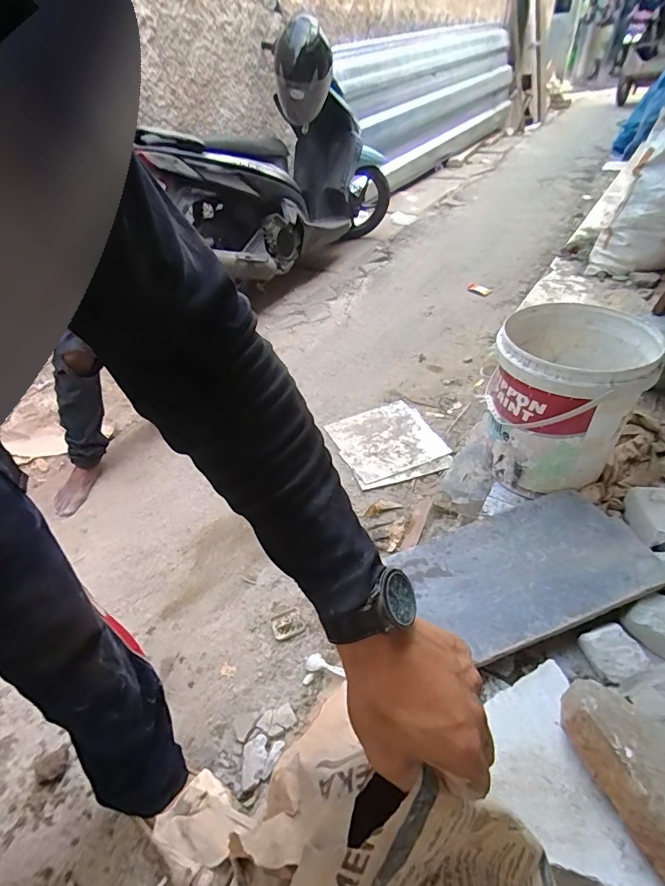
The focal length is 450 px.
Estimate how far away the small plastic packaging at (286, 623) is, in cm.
99.9
